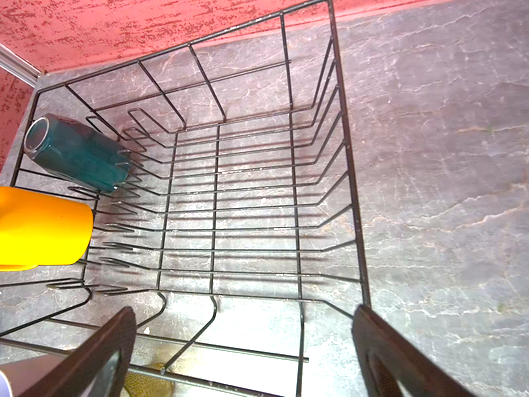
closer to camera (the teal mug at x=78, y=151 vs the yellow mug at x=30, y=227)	The yellow mug.
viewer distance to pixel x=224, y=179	34 cm.
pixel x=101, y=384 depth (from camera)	7 cm.
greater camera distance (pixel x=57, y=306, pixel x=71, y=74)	Pixel x=71, y=74.
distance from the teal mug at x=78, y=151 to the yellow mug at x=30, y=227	10 cm.
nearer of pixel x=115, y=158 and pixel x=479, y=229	Pixel x=479, y=229.
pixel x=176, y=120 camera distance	39 cm.
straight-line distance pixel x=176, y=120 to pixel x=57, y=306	37 cm.
